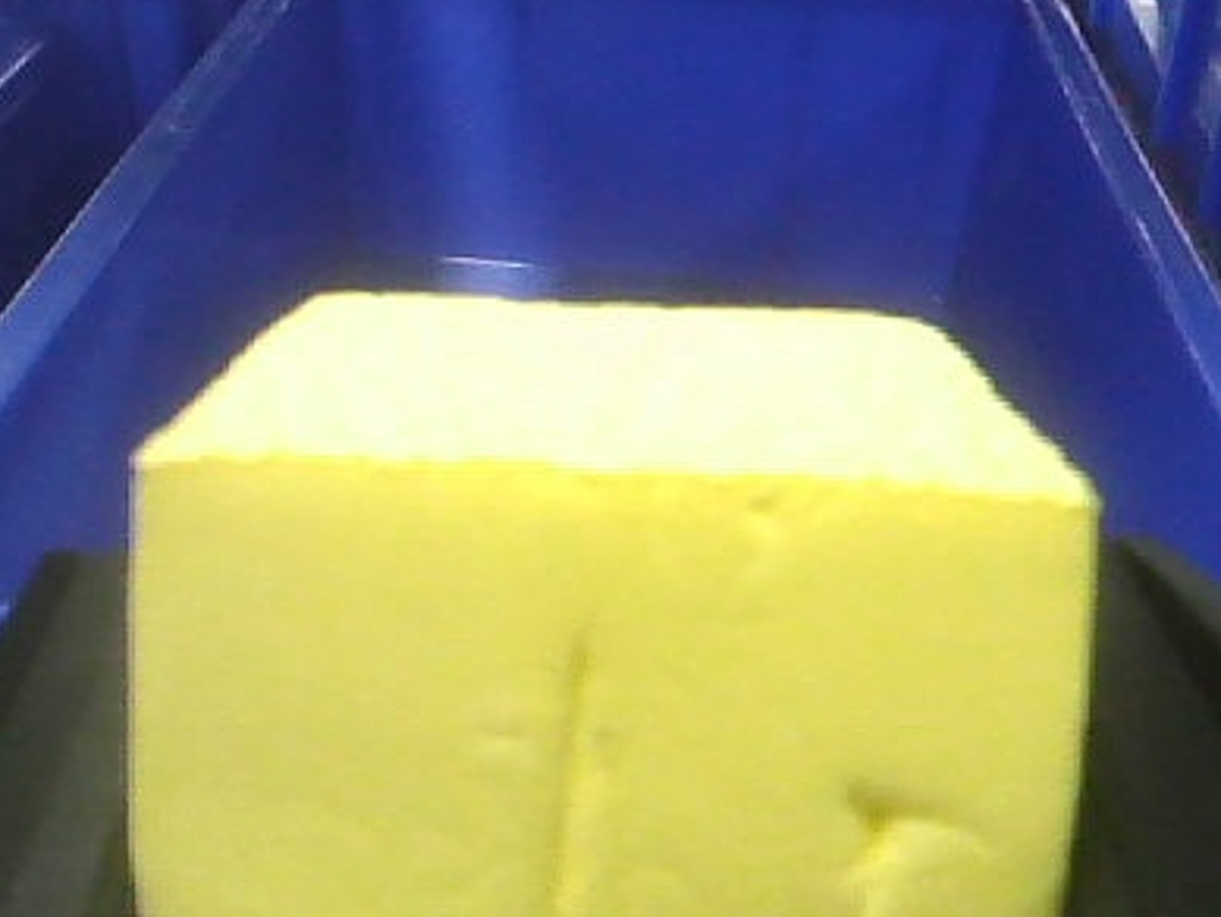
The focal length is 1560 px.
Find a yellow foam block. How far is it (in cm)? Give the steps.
Position in the image: (607, 673)
Endpoints: (133, 664), (1084, 664)
Span in the image = 1084 - 133 = 951 px
Real span ~ 5.1 cm
Distance from the camera = focal length * real span / span in the image = 1560 * 5.1 / 951 = 8.4 cm
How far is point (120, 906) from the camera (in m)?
0.080
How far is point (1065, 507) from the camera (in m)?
0.082
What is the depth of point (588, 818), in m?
0.082
